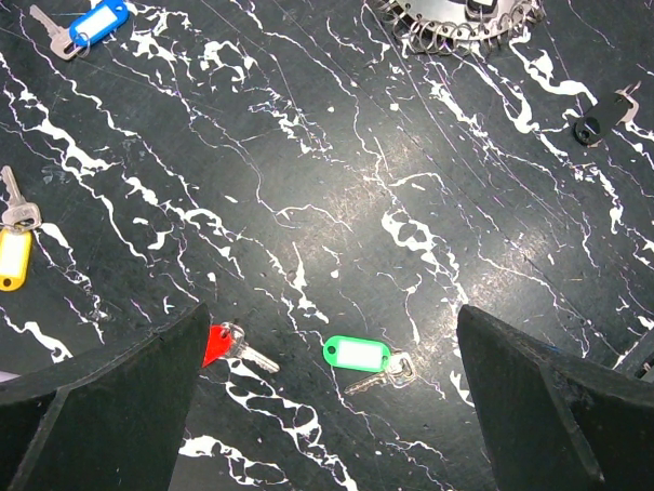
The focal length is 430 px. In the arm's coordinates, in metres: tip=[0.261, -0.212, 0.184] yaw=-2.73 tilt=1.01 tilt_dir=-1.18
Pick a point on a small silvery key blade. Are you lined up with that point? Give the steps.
Small silvery key blade: pixel (23, 215)
Going straight down, the gripper lands at: (327, 316)
Gap right in the image ≈ -0.226 m
Gap up in the image ≈ 0.072 m
Image right, in the arm's axes = (cos(yaw), sin(yaw)) = (cos(-2.73), sin(-2.73)) = (-0.916, -0.400)
Image up, in the arm's axes = (-sin(yaw), cos(yaw)) = (0.400, -0.916)
Move = gap right × image right + gap up × image up = -0.226 × (-0.916, -0.400) + 0.072 × (0.400, -0.916) = (0.236, 0.024) m
New position = tip + move = (0.261, -0.212) + (0.236, 0.024) = (0.497, -0.188) m
Length of the move = √(0.236² + 0.024²) = 0.237 m
Lined up (within 0.02 m)? 0.237 ≥ 0.02, so no
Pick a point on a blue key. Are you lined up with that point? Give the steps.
Blue key: pixel (99, 26)
Going straight down, the gripper lands at: (327, 316)
Gap right in the image ≈ -0.177 m
Gap up in the image ≈ 0.219 m
Image right, in the arm's axes = (cos(yaw), sin(yaw)) = (cos(-2.73), sin(-2.73)) = (-0.916, -0.400)
Image up, in the arm's axes = (-sin(yaw), cos(yaw)) = (0.400, -0.916)
Move = gap right × image right + gap up × image up = -0.177 × (-0.916, -0.400) + 0.219 × (0.400, -0.916) = (0.250, -0.130) m
New position = tip + move = (0.261, -0.212) + (0.250, -0.130) = (0.511, -0.342) m
Length of the move = √(0.250² + (-0.130)²) = 0.282 m
Lined up (within 0.02 m)? 0.282 ≥ 0.02, so no
